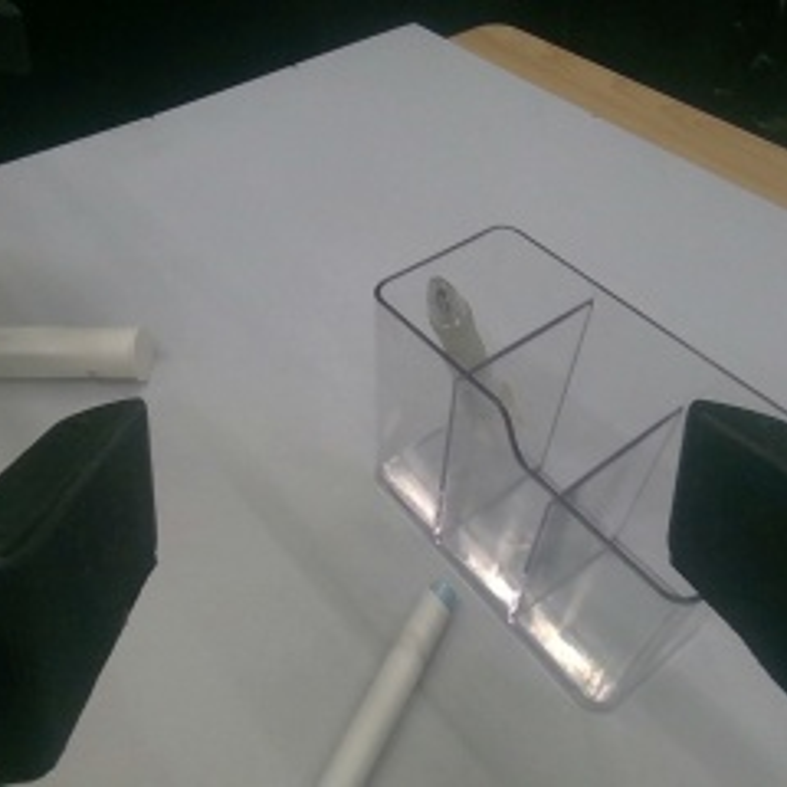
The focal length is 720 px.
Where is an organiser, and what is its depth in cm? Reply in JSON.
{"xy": [539, 385], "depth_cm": 24.9}
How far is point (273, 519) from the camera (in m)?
0.294
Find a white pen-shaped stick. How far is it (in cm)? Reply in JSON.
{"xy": [398, 673], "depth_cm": 24.3}
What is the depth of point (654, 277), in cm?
38.7
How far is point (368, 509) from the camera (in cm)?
29.6
